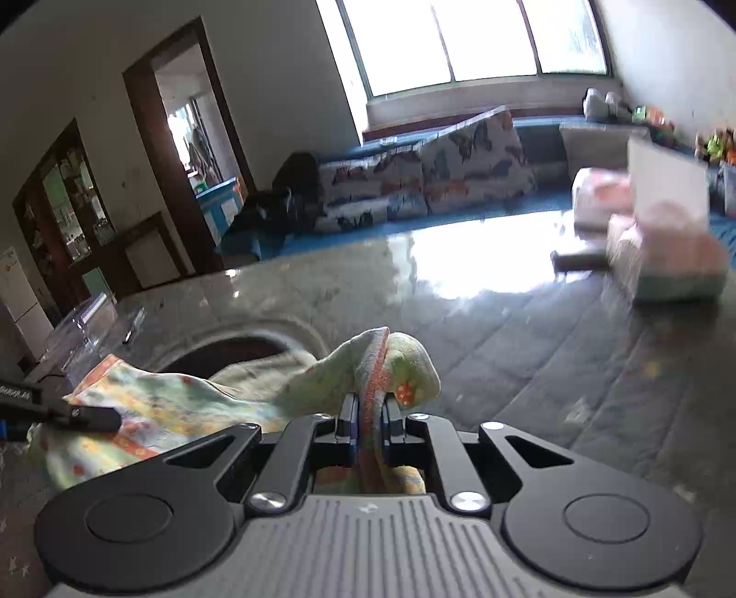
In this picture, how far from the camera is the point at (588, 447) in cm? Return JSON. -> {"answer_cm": 17}
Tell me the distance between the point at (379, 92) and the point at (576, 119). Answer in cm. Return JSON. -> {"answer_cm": 153}
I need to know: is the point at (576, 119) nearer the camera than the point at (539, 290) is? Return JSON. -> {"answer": false}
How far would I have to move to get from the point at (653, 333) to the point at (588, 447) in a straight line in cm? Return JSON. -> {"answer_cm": 14}
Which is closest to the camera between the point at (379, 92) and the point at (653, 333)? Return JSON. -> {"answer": "point at (653, 333)"}
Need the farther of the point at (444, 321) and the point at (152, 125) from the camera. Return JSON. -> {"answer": "point at (152, 125)"}
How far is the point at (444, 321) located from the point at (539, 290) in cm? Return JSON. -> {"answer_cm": 11}
